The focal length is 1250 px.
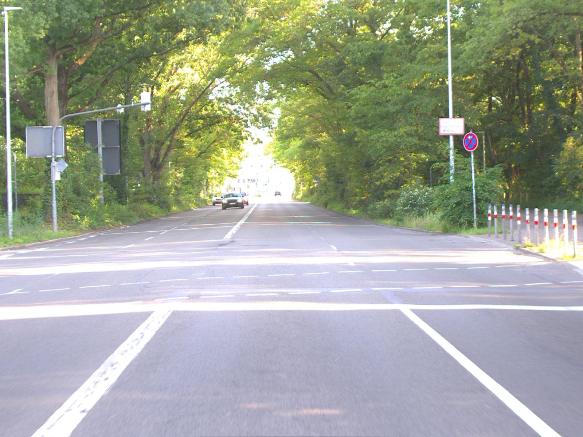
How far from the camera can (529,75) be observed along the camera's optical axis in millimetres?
73632

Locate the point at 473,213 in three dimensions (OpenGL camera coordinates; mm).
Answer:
(5993, 176, -41253)

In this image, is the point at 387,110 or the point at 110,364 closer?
the point at 110,364

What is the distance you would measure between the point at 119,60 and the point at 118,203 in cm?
706

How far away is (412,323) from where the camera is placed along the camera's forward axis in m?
14.6

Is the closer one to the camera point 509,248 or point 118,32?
point 509,248

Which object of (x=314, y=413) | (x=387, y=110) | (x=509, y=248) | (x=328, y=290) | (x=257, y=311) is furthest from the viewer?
(x=387, y=110)

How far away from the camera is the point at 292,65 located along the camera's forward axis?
71.3 m

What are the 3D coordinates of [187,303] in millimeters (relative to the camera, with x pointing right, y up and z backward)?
(-1412, -1154, -17014)

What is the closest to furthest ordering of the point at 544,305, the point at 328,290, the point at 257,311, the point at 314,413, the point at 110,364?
the point at 314,413
the point at 110,364
the point at 257,311
the point at 544,305
the point at 328,290

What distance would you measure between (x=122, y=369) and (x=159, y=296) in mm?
8142

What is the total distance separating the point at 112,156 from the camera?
63791mm

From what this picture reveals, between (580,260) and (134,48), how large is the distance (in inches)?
1588

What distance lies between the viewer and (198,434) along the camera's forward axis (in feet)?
25.8

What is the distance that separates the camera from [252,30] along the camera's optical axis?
6901cm

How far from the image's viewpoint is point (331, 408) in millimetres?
8836

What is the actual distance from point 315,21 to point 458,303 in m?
49.7

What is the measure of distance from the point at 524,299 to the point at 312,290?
3328 mm

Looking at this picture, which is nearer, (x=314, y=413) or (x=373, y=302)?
(x=314, y=413)

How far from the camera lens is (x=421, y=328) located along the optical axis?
13960mm

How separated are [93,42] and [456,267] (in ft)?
107

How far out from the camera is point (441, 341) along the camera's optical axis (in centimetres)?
1277

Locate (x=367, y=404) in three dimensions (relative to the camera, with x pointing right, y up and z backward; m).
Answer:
(0.55, -1.33, -9.03)
